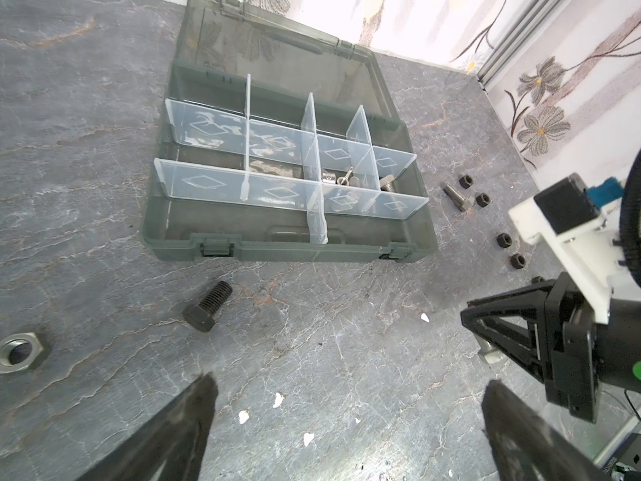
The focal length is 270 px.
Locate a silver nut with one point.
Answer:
(17, 354)

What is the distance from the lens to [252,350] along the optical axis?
257mm

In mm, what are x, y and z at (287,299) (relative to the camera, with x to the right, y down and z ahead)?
(-32, 57, 284)

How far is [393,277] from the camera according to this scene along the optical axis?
0.334m

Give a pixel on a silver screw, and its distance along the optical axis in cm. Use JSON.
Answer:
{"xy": [456, 197], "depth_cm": 42.0}

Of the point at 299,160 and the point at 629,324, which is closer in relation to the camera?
the point at 629,324

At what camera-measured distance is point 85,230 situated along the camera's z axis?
0.256 m

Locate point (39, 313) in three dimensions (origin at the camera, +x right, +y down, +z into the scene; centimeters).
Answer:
(-20.9, 5.1, 22.6)

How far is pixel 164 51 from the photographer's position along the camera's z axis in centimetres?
35.8

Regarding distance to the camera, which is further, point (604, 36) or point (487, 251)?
point (604, 36)

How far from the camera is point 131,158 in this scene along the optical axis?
0.293 m

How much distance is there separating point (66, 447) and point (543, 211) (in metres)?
0.364

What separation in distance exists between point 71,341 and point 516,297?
1.168ft

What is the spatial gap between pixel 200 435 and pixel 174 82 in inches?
12.25

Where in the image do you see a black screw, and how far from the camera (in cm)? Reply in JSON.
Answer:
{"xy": [206, 306], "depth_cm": 24.3}

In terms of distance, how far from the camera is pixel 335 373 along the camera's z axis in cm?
27.0

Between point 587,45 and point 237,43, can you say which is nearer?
point 237,43

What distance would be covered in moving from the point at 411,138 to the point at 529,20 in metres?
0.467

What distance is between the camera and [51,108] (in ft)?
0.945

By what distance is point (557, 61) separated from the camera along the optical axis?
54.8 centimetres
